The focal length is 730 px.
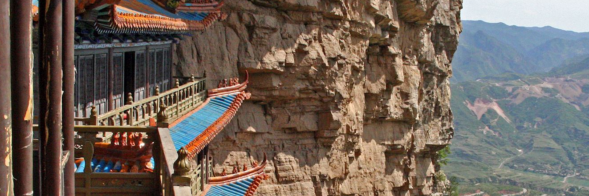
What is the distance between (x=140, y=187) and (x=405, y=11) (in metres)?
21.0

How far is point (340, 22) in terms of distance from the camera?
21.7m

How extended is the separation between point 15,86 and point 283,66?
1663 cm

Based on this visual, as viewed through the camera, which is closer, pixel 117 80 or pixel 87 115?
pixel 87 115

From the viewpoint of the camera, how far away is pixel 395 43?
26.2 meters

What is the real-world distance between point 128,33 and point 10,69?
8318 mm

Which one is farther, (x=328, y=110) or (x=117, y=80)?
(x=328, y=110)

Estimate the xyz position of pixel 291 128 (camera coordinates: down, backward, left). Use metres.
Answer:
(0.87, -21.13, 0.07)

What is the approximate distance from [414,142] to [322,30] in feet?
30.2

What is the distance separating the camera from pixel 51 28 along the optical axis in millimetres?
4654

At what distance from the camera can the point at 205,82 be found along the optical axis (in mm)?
15844

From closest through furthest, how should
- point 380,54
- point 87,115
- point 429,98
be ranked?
point 87,115 → point 380,54 → point 429,98

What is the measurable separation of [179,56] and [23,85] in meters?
13.7

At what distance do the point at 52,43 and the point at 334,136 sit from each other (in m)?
17.5

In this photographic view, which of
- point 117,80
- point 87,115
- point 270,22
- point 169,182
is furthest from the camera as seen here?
point 270,22

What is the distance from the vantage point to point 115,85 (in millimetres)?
11925

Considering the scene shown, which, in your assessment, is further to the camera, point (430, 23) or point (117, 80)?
point (430, 23)

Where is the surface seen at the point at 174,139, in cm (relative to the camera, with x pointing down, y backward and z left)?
(52, -918, 149)

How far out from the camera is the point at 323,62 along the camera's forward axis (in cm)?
2085

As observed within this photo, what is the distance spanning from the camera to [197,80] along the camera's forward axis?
1469 centimetres

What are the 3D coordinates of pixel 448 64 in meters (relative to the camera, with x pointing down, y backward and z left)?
(-1.54, -33.45, -7.11)

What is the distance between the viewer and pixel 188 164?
5.49 metres

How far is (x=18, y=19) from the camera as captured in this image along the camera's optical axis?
364 centimetres
